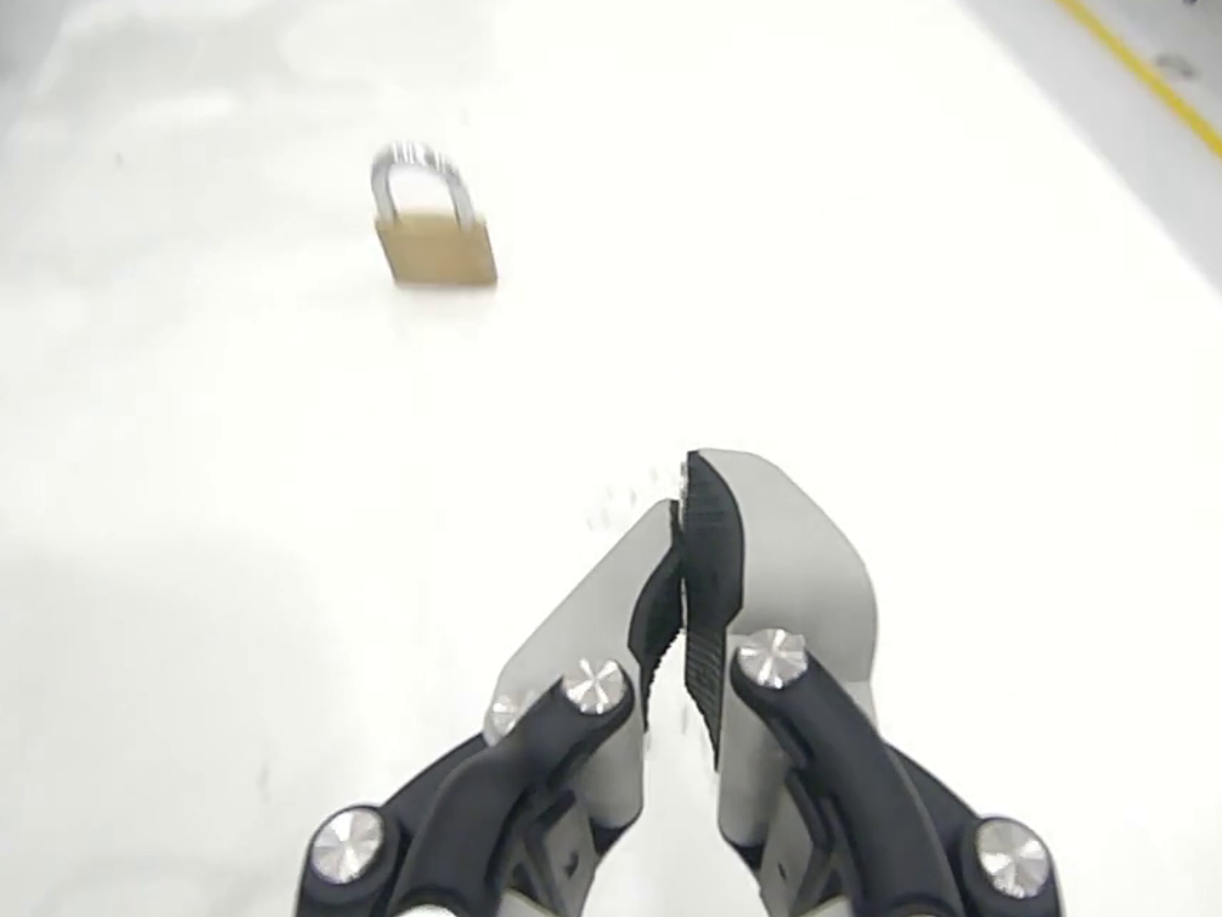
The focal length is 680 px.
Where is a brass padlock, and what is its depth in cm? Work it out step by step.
Pixel: (428, 244)
Edges: (415, 144), (443, 285)
Size in the image = sqrt((443 - 415)^2 + (285 - 144)^2) = 144 px
True size ≈ 5.8 cm
Depth = focal length * true size / size in the image = 680 * 5.8 / 144 = 27.4 cm
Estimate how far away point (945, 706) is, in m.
0.206
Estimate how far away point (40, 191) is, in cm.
33.3
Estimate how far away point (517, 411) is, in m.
0.262
